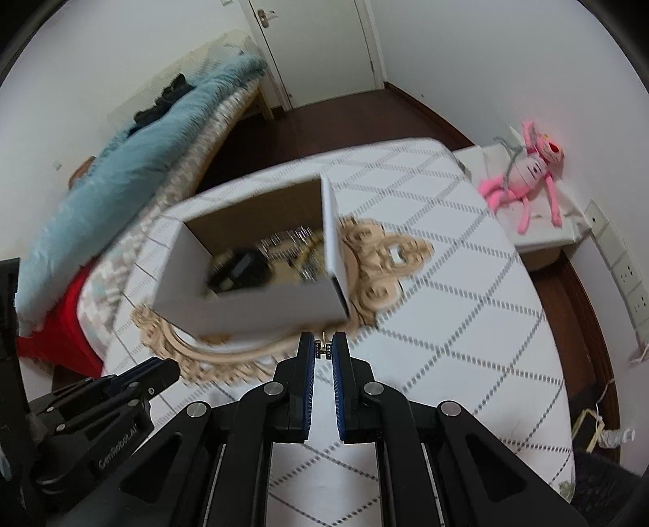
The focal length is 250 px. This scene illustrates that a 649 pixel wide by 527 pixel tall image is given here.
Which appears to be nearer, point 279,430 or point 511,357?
point 279,430

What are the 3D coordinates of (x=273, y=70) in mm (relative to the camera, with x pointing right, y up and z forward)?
(-397, 1658, 1485)

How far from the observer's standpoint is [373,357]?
18.8 centimetres

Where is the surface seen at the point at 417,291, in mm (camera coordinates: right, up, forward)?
(83, -14, 208)

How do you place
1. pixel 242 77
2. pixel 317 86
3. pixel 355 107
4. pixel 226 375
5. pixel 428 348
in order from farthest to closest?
1. pixel 317 86
2. pixel 355 107
3. pixel 242 77
4. pixel 226 375
5. pixel 428 348

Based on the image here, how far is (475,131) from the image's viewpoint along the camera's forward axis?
80.0 cm

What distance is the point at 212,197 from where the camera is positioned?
0.40m

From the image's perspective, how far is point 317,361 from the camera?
0.647 feet

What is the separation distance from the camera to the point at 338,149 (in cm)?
120.4

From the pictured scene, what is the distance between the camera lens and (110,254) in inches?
14.56

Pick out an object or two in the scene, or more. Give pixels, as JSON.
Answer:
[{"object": "small stud", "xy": [323, 351]}]

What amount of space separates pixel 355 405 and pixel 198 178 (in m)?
0.78

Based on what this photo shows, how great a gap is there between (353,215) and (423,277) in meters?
0.11

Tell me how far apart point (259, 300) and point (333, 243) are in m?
0.07

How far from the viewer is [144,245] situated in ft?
1.26

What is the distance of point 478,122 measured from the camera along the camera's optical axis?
74.1cm

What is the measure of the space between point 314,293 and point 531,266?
25.69 inches

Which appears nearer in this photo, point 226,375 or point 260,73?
point 226,375
